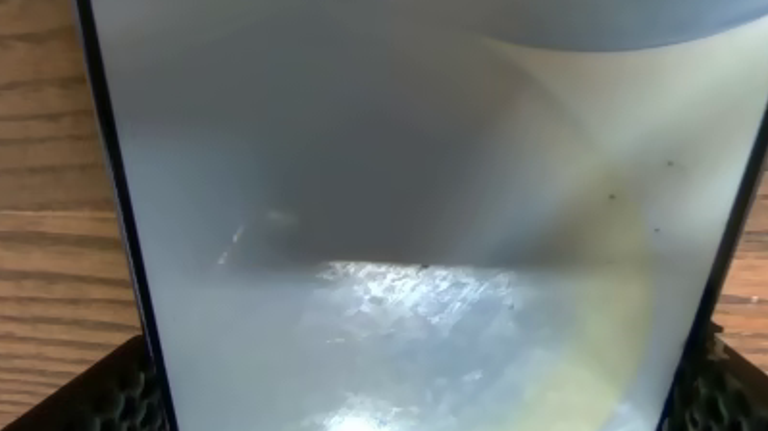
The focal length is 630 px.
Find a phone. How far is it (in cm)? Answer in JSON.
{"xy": [449, 12], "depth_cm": 6.2}
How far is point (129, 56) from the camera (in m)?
0.066
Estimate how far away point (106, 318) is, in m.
0.129
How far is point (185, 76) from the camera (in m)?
0.067
